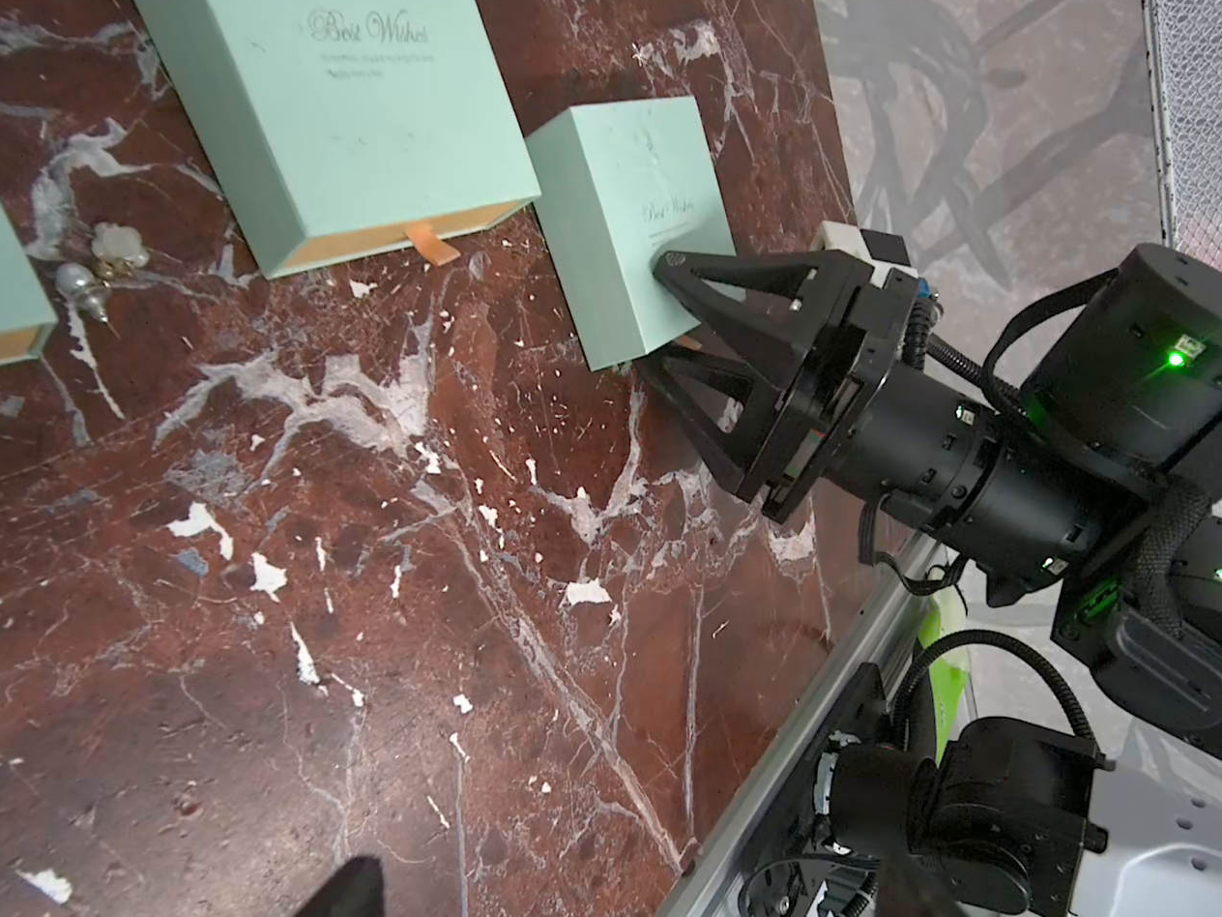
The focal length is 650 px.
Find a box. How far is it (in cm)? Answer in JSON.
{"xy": [326, 48], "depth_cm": 18.0}
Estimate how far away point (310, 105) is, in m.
0.176
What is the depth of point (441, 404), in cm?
24.2
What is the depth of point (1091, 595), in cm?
24.8
